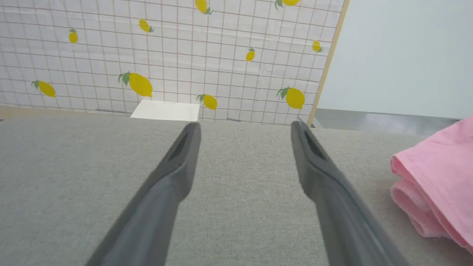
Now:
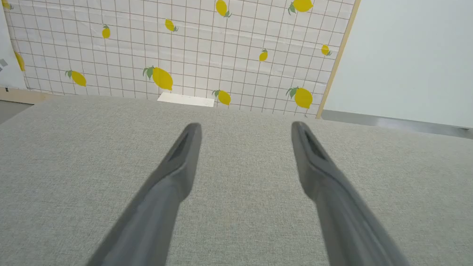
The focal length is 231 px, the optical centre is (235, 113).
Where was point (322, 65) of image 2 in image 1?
[314, 62]
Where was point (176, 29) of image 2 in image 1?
[152, 29]
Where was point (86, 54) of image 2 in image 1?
[53, 62]
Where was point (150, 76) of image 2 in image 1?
[126, 83]
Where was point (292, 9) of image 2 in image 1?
[279, 3]
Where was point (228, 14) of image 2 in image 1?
[209, 11]
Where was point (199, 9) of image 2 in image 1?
[177, 6]
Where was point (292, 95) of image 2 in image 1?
[283, 96]
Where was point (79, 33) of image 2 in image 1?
[43, 38]
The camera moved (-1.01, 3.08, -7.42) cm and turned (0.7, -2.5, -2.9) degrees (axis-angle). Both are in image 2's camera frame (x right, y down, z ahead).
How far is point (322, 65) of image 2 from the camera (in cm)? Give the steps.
In image 1: (314, 62)
Lens distortion: small
Without the rotation = (314, 62) rotated by (-0.7, 2.5, 2.9) degrees = (328, 69)
Shift in x = 328 − 322 = 6 px, too small to triangulate
Estimated depth ≈ 91.4 cm
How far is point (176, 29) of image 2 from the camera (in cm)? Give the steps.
In image 1: (152, 29)
Lens distortion: small
Without the rotation = (152, 29) rotated by (-0.7, 2.5, 2.9) degrees = (168, 30)
Shift in x = 168 − 176 = -8 px, too small to triangulate
Estimated depth ≈ 84.9 cm
